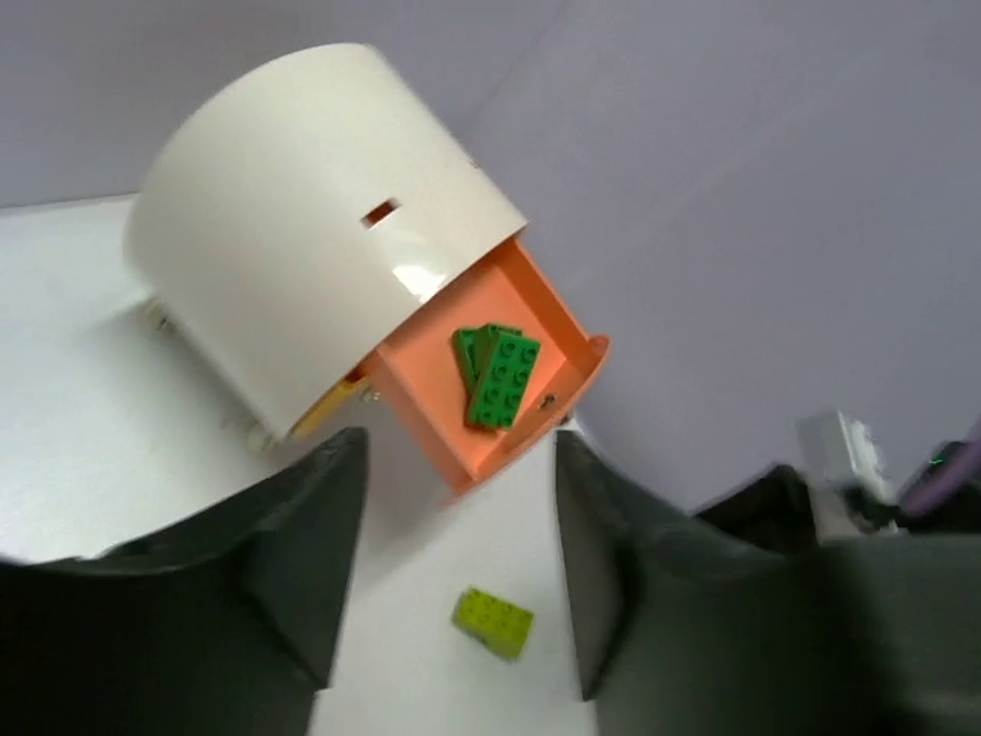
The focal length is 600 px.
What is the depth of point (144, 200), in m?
0.338
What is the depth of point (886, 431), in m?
0.608
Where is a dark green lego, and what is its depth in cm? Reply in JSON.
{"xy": [512, 353], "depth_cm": 38.3}
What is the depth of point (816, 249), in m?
0.587
